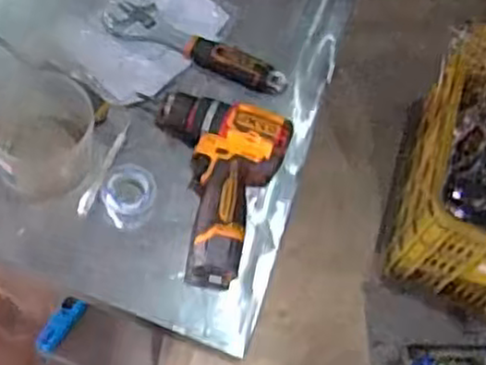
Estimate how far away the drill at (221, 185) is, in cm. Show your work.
Opposite edges: (218, 99), (218, 289)
Actual span across the view ≈ 21.2 cm
Apparent span = 289 - 99 = 190 px
Focal length ≈ 710 px
Distance = focal length * actual span / apparent span = 710 * 21.2 / 190 = 79.2 cm
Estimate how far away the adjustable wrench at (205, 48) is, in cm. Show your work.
Opposite edges: (105, 11), (287, 83)
Actual span across the view ≈ 25.3 cm
Apparent span = sqrt((287 - 105)^2 + (83 - 11)^2) = 196 px
Distance = focal length * actual span / apparent span = 710 * 25.3 / 196 = 91.6 cm
